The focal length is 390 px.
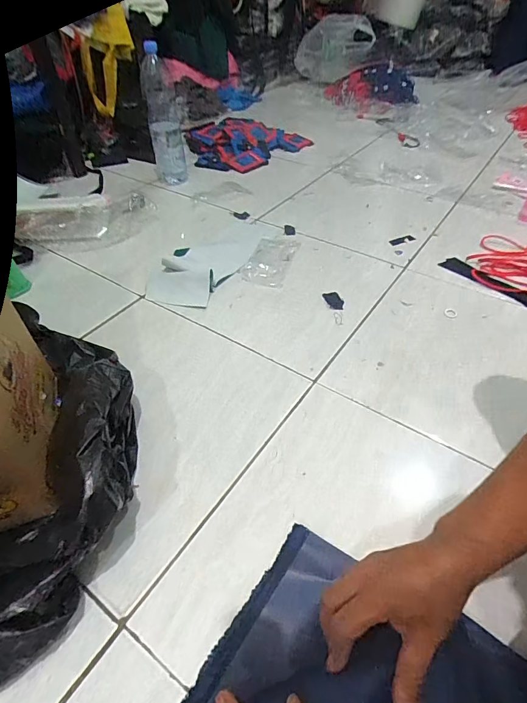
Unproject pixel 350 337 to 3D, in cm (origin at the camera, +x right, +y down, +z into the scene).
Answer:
(15.5, -2.5, 70.2)

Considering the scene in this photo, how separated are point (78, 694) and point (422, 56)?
2.52m

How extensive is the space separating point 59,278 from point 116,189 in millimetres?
445

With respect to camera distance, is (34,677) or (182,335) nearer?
(34,677)

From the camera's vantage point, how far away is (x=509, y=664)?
0.37m

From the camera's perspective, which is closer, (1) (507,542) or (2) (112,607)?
(1) (507,542)

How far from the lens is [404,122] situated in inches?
58.50

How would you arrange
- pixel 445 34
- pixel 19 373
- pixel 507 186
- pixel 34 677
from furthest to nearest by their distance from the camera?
pixel 445 34 > pixel 507 186 > pixel 19 373 > pixel 34 677

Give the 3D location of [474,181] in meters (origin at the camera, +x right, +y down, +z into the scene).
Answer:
(0.628, -0.503, 1.172)

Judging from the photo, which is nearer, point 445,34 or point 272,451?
point 272,451

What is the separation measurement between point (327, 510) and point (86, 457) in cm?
28.6

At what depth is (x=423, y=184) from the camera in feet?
3.75

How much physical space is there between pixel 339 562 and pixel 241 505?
0.13 meters

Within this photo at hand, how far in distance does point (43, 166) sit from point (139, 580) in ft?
3.90

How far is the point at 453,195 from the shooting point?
3.692ft

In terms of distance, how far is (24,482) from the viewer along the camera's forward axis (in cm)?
43.1

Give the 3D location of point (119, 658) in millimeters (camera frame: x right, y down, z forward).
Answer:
(-141, 301, 388)

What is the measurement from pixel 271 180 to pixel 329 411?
89.0 centimetres

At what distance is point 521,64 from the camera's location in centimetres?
182.9

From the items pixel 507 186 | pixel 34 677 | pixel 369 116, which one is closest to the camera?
pixel 34 677

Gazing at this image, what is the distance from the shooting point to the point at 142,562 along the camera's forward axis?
45.0 centimetres

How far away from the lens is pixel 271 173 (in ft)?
4.11

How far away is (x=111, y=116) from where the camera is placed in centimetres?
128.1
